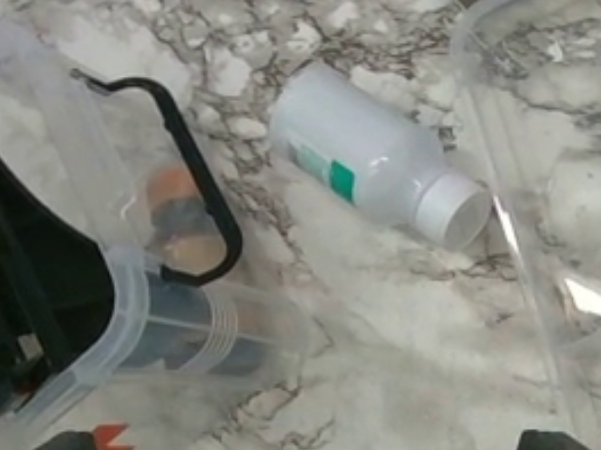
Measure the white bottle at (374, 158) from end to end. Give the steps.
Physical size ≈ 10.4 cm
Edges: (280, 99), (482, 227)
Size in the image = √((482 - 280)² + (227 - 99)²) = 239 px
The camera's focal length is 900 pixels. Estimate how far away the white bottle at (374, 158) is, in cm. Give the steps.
Depth = focal length × physical size / size in the image = 900 × 10.4 / 239 = 39.2 cm
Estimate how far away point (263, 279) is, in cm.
43.7
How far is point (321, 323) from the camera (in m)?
0.417
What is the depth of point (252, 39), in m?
0.458
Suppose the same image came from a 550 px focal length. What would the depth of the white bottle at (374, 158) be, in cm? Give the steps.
Depth = focal length × physical size / size in the image = 550 × 10.4 / 239 = 23.9 cm
